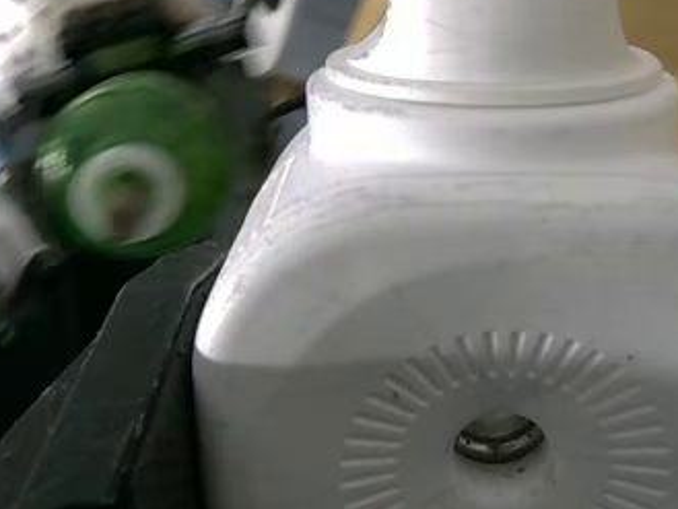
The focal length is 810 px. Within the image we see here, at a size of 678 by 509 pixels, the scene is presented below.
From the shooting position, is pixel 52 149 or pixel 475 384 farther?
pixel 52 149

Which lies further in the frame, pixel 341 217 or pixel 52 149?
pixel 52 149

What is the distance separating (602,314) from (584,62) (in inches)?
0.85

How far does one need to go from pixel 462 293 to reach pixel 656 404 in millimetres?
19

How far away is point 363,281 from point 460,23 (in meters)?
0.023

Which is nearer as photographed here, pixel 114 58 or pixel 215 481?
pixel 215 481

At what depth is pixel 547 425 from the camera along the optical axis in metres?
0.070

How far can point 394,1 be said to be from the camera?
72mm

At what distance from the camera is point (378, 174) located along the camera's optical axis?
6.8 cm

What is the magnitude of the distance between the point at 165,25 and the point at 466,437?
202mm

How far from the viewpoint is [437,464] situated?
73 mm

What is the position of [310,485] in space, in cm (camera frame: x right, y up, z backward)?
(-0.2, -2.0, -7.3)

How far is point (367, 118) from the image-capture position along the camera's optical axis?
0.070 metres

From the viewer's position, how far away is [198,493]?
7.6 cm

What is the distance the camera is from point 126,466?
0.061 meters

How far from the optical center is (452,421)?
7.1cm

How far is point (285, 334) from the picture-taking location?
0.219 ft

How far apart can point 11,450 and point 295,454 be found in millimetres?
22

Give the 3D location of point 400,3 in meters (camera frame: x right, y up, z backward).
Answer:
(0.006, 0.023, -0.070)

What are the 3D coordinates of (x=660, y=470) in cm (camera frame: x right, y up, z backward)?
(2.8, -1.9, -7.0)

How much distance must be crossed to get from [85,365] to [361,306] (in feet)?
0.081
